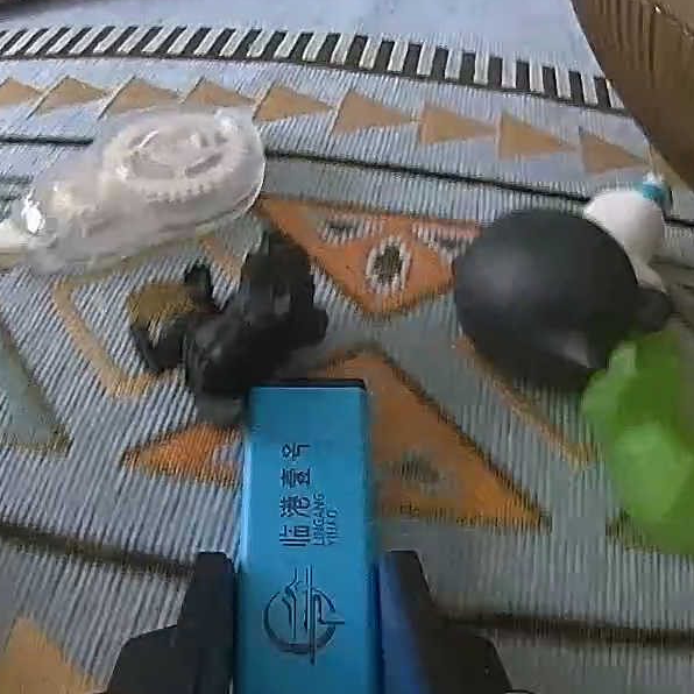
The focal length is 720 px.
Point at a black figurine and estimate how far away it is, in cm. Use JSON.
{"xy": [233, 341], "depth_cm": 13.9}
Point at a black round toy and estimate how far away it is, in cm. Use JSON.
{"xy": [551, 295], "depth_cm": 13.1}
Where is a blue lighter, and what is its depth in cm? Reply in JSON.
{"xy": [304, 673], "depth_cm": 10.4}
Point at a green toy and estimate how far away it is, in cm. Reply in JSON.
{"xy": [660, 462], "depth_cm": 12.0}
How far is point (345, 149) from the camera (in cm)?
20.4
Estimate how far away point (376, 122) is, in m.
0.213
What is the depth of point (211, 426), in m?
0.147
